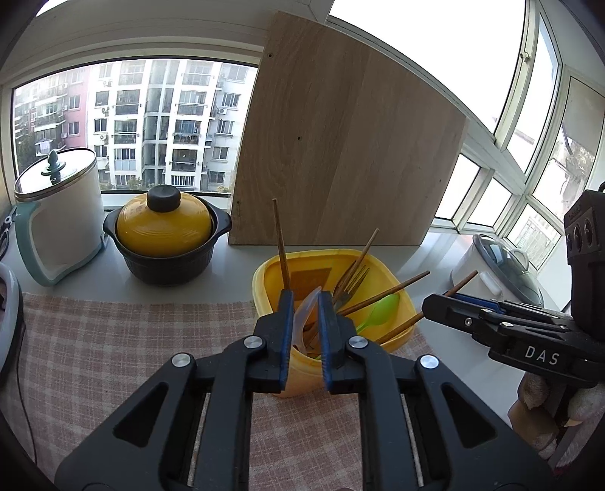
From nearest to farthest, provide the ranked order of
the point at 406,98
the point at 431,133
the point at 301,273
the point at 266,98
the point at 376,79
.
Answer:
the point at 301,273 → the point at 266,98 → the point at 376,79 → the point at 406,98 → the point at 431,133

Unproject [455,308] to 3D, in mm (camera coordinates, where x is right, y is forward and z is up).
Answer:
(101, 126, -46)

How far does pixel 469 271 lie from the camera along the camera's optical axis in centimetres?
42.7

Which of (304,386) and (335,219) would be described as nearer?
(304,386)

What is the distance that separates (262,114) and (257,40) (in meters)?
0.131

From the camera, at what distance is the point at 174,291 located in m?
0.295

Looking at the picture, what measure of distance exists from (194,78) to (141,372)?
46.7 cm

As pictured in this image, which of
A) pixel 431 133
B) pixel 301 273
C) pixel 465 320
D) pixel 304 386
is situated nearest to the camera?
pixel 465 320

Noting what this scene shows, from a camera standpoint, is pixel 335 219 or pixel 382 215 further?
pixel 382 215

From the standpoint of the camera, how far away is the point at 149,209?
0.259 metres

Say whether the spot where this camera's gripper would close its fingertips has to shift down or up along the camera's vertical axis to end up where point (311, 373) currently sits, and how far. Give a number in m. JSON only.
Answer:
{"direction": "down", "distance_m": 0.055}

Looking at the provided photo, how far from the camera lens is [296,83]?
0.299 metres

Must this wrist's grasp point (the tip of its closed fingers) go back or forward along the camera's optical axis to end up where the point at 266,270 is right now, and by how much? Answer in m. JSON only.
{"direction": "forward", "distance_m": 0.065}

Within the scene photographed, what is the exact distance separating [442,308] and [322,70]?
36.1 cm

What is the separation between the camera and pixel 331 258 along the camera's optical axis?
24.6 cm

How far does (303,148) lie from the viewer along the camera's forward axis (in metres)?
0.365

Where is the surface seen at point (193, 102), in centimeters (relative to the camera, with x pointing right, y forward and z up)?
(-20.8, 35.0, 25.8)

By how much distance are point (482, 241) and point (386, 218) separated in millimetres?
266

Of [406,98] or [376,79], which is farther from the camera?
[406,98]

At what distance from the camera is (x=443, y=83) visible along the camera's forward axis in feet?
1.553

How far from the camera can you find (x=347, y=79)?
32.0 centimetres

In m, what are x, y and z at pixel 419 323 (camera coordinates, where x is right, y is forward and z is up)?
(0.220, 0.383, -0.161)

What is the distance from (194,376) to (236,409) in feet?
0.074

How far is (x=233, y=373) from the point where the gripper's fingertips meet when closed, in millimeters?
73

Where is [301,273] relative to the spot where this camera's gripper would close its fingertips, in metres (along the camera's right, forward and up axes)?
(-0.002, 0.110, -0.001)

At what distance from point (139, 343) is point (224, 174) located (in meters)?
0.371

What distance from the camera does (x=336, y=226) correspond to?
19.10 inches
